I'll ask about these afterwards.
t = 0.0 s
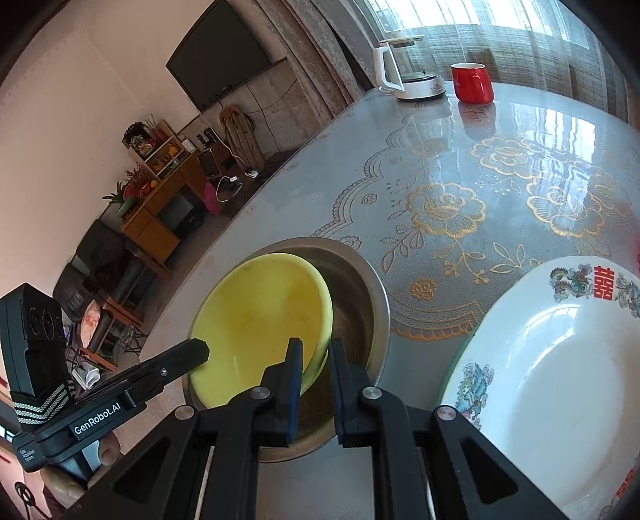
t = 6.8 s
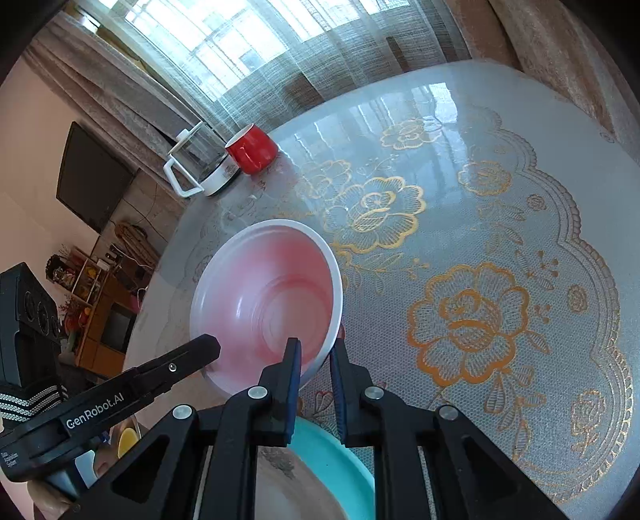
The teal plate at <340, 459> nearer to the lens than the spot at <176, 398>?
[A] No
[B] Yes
B
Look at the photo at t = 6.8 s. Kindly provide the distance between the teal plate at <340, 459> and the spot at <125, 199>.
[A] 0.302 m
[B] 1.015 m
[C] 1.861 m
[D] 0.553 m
C
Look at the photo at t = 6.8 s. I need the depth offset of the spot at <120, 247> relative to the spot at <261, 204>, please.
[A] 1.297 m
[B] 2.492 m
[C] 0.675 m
A
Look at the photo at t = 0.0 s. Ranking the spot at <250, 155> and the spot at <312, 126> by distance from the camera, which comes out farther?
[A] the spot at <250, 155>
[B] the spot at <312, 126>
A
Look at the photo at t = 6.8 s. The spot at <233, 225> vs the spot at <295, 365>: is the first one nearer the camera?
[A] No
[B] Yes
A
